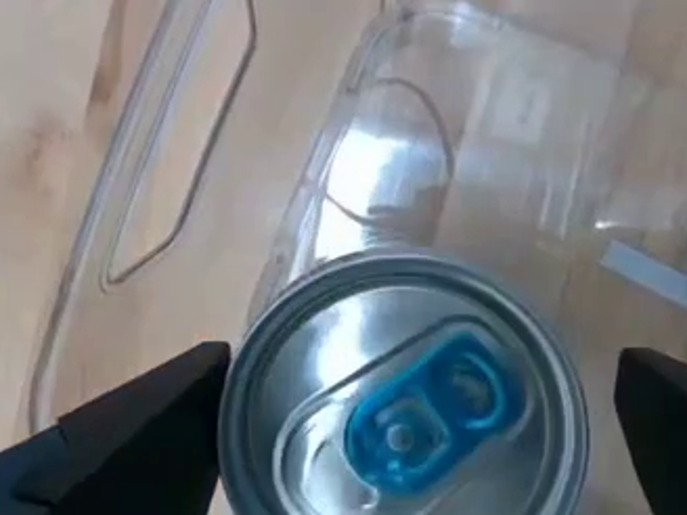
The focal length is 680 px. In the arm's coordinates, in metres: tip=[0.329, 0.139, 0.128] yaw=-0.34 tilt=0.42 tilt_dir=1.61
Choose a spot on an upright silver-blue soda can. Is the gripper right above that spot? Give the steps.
Upright silver-blue soda can: at (403, 434)
Going straight down, the gripper lands at: (429, 380)
Error right in the image ≈ -0.003 m
Error up in the image ≈ -0.006 m
Image right, in the arm's axes = (cos(yaw), sin(yaw)) = (cos(-0.34), sin(-0.34)) = (0.943, -0.333)
Image up, in the arm's axes = (-sin(yaw), cos(yaw)) = (0.333, 0.943)
Move = error right · image right + error up · image up = -0.003 · (0.943, -0.333) + (-0.006) · (0.333, 0.943) = (-0.005, -0.005) m
Goal = tip + move = (0.329, 0.139) + (-0.005, -0.005) = (0.324, 0.134) m
Distance to move = √((-0.005)² + (-0.005)²) = 0.007 m
Lined up (within 0.02 m)? 0.007 < 0.02, so yes
